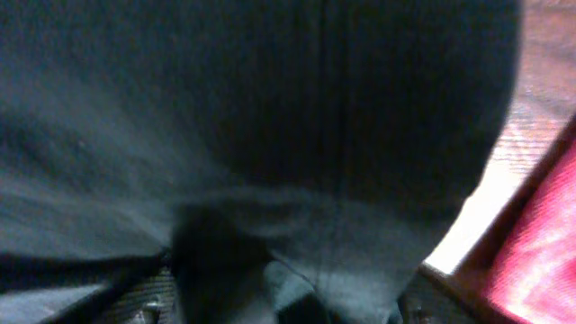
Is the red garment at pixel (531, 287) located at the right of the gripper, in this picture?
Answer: Yep.
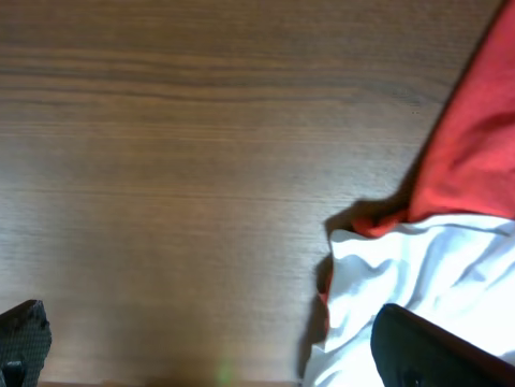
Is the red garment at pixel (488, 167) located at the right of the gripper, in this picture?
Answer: Yep.
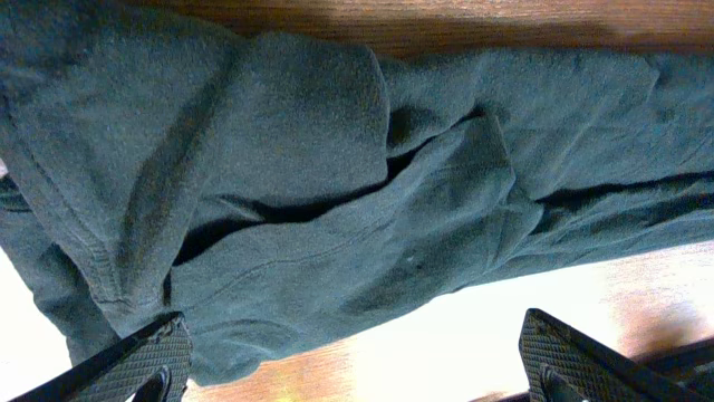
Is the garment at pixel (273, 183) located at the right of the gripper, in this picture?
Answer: Nope.
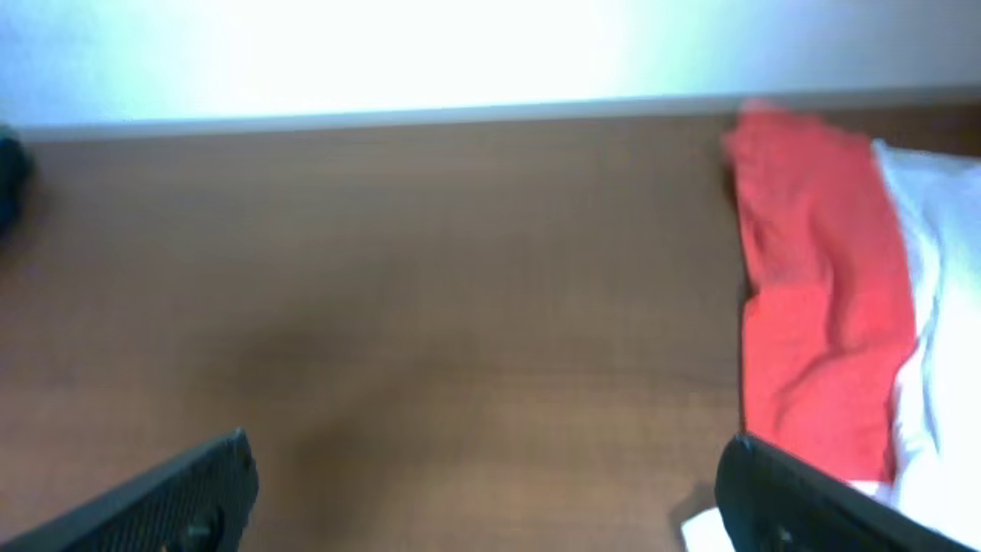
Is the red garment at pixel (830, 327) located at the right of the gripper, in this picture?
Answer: Yep.
